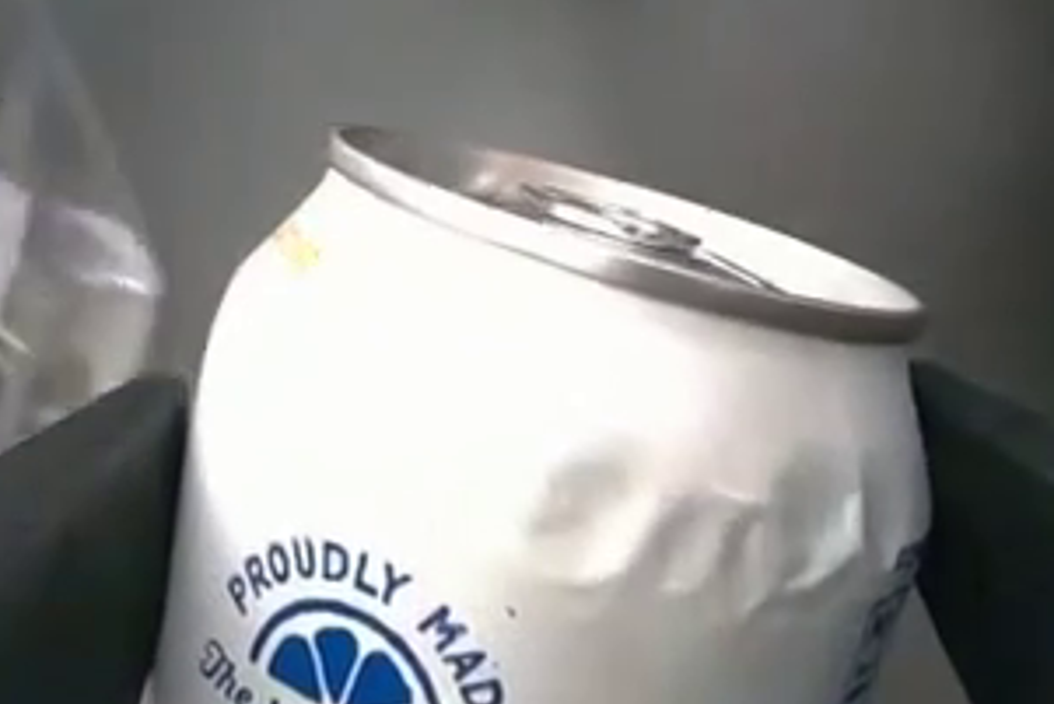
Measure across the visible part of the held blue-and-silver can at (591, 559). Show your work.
Physical span ≈ 5.6 cm
Edges: (187, 478), (890, 620)
Span in the image = √((890 - 187)² + (620 - 478)²) = 717 px
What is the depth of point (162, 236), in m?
0.288
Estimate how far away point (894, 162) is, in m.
0.277
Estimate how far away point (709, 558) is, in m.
0.078
